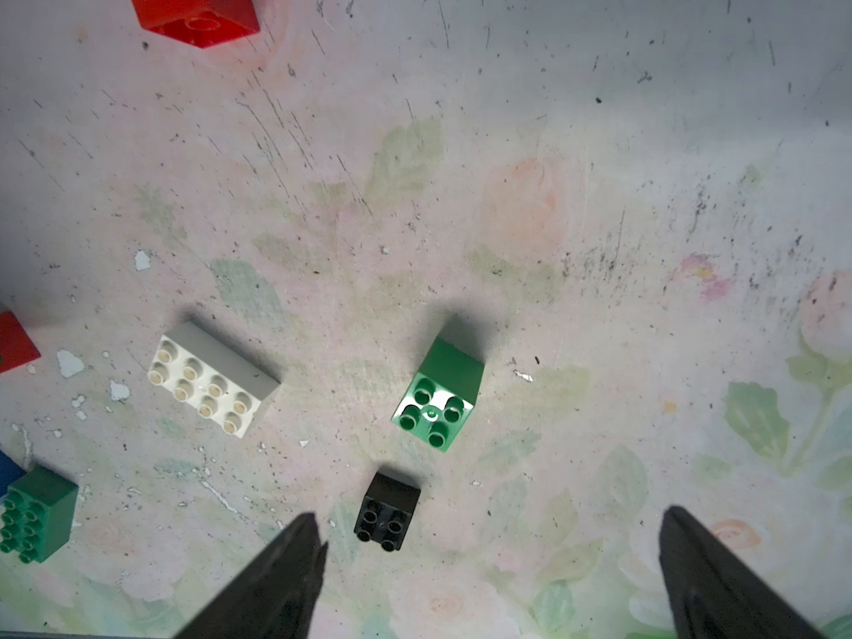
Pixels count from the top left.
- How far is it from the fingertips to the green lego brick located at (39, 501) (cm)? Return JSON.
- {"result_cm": 37.2}
